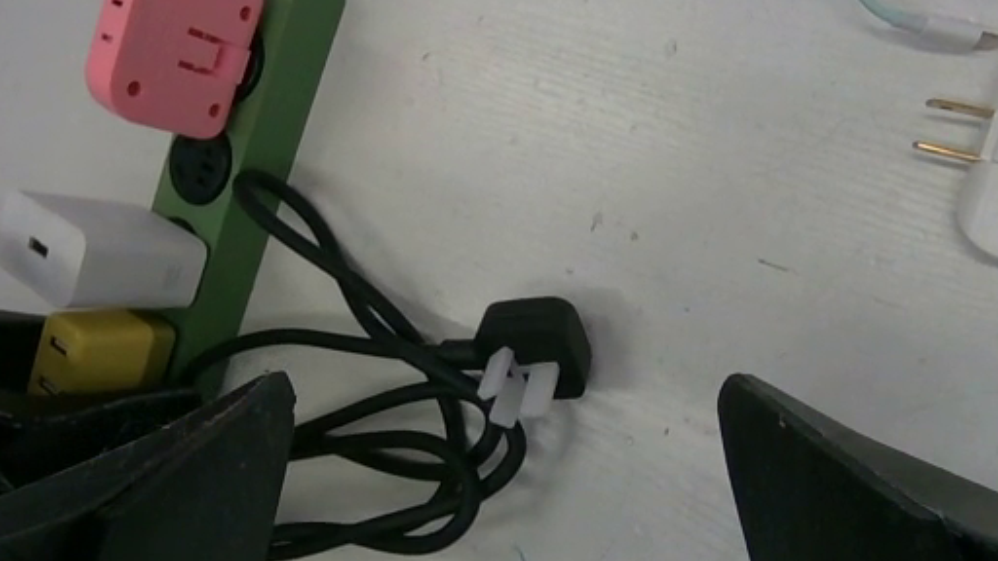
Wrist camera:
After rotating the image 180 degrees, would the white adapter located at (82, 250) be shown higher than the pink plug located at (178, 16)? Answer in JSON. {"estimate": "yes"}
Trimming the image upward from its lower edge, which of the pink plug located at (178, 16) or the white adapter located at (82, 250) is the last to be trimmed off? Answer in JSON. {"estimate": "the pink plug"}
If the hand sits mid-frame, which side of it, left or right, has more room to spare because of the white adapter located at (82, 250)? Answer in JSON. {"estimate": "right"}
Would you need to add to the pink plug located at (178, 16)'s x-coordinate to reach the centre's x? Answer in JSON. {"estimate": "yes"}
